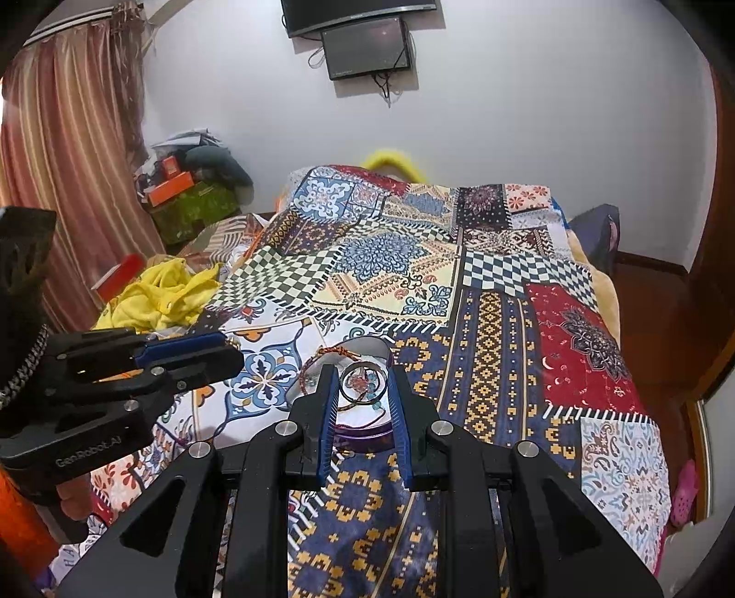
**Question:** depth of the spot at column 554, row 115
**Answer:** About 855 mm

**Question:** depth of the spot at column 561, row 188
**Answer:** About 1072 mm

**Question:** depth of the spot at column 387, row 127
**Answer:** About 1200 mm

**Question:** depth of the spot at column 551, row 142
**Answer:** About 948 mm

**Question:** depth of the spot at column 525, row 327
**Answer:** About 250 mm

